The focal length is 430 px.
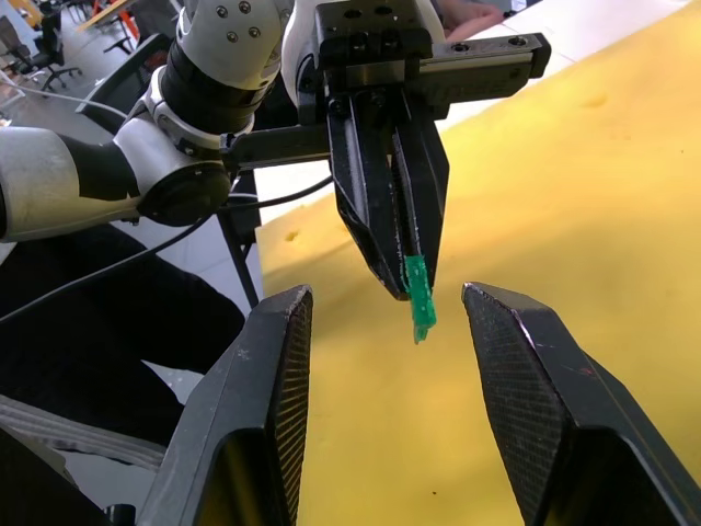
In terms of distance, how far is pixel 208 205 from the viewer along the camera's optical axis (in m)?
0.31

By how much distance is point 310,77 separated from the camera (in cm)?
15.8

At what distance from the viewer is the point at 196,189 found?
0.957 feet

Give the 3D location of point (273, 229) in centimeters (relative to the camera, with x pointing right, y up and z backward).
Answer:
(-8.1, 3.2, -44.6)

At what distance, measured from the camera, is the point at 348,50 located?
13.4 centimetres

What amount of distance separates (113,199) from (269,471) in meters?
0.27

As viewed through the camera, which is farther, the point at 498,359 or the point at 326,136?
the point at 326,136

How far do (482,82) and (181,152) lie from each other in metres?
0.20

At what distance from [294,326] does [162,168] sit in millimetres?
241

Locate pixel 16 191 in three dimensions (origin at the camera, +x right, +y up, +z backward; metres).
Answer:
(-0.188, 0.039, -0.239)

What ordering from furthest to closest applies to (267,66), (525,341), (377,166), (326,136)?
(267,66) → (326,136) → (377,166) → (525,341)

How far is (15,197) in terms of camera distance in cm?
23.9

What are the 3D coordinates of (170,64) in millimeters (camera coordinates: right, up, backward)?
(-105, 114, -247)

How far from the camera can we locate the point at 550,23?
0.55m

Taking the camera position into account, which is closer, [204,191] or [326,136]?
[326,136]

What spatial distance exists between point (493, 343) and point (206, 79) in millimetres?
223

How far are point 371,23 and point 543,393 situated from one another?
12.2cm

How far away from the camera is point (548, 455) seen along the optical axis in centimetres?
6.3

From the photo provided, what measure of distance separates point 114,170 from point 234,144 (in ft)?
0.52

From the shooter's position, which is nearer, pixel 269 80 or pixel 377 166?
pixel 377 166

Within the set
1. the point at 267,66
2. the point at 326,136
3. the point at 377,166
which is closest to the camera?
the point at 377,166

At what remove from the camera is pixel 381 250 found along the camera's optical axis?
0.11 m

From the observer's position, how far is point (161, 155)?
278 mm
